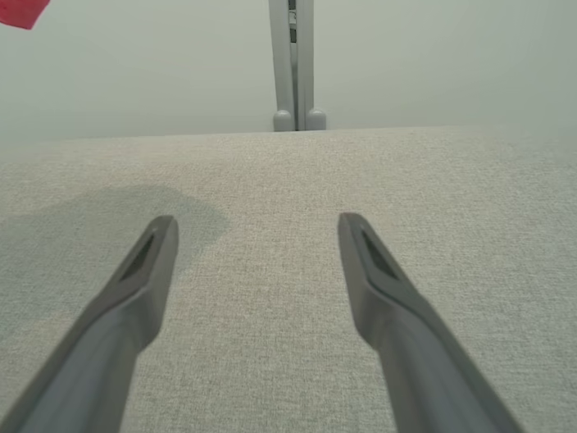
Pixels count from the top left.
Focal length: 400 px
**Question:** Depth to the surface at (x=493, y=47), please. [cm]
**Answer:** 76.1cm

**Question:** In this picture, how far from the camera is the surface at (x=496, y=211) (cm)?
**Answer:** 34.2cm

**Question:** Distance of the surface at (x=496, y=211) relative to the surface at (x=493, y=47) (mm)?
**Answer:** 559mm

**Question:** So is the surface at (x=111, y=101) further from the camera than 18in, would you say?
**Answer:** yes

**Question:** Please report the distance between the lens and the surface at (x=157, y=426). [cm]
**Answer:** 21.6cm

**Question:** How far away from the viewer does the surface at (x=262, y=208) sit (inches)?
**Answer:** 13.8in

